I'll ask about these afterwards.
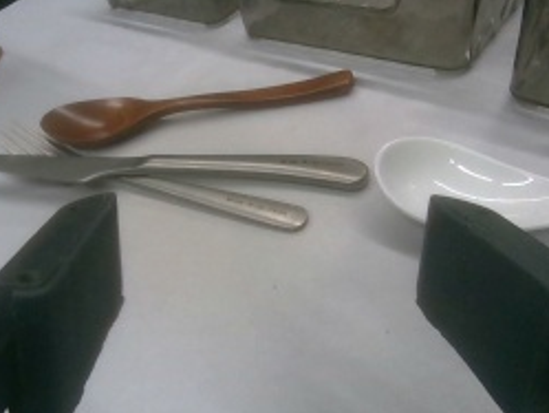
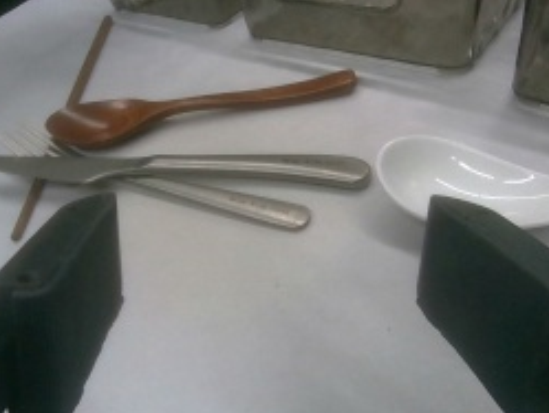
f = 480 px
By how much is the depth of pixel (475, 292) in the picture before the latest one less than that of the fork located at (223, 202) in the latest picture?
5.3 inches.
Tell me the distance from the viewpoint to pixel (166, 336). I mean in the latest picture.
7.2 inches.
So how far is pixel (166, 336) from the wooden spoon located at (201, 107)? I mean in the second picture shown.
5.5 inches.
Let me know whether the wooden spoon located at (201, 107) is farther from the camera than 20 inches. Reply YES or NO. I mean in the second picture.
NO.
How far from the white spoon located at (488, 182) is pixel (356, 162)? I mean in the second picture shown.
2.1 inches.
